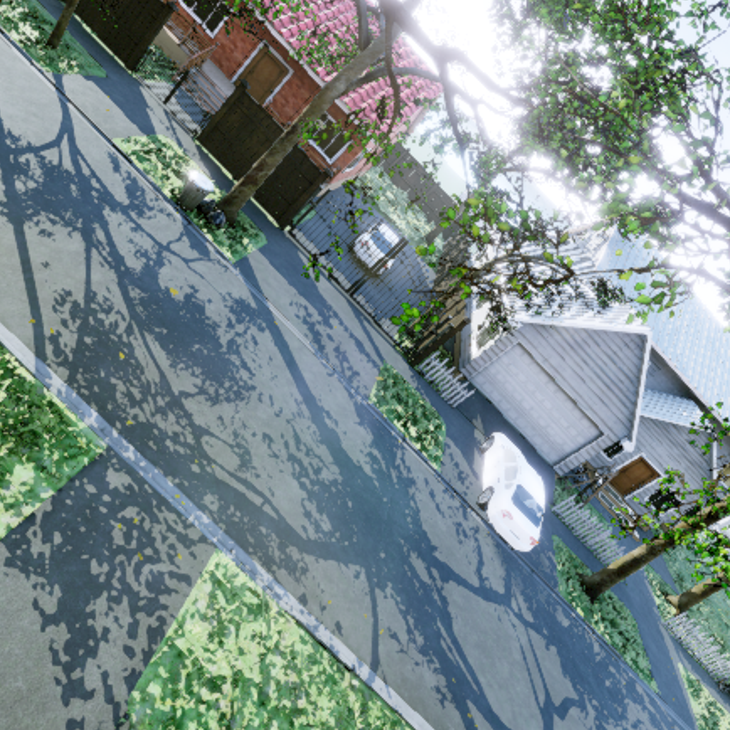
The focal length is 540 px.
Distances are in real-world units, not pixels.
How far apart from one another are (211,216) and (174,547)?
9.53 m

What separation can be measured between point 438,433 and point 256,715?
35.7 feet

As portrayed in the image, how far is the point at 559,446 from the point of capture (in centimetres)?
2170

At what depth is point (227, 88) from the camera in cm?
2069

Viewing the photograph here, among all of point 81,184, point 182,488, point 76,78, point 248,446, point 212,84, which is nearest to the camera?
point 182,488

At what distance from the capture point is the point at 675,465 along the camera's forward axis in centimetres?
2636

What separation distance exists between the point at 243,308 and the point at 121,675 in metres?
8.56

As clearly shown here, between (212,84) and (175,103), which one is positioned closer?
(175,103)

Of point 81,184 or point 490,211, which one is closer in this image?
point 490,211

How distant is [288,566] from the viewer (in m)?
9.68

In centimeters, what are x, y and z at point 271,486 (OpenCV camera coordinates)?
(-177, 226, 1051)

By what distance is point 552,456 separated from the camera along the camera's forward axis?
21.9 meters

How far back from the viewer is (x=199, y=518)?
889cm

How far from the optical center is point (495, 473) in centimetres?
1705

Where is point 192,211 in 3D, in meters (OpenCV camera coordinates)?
(-4.81, -4.33, 14.66)

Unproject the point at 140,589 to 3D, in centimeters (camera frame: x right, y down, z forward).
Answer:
(-295, 291, 741)

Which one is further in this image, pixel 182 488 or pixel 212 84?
pixel 212 84

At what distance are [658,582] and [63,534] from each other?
25124 mm

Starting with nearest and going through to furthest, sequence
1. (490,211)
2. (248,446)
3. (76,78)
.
1. (490,211)
2. (248,446)
3. (76,78)

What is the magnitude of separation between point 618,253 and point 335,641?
7.61 m

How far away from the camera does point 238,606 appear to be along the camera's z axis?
332 inches

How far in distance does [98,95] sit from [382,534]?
1403 centimetres

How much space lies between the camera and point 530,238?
5.90m
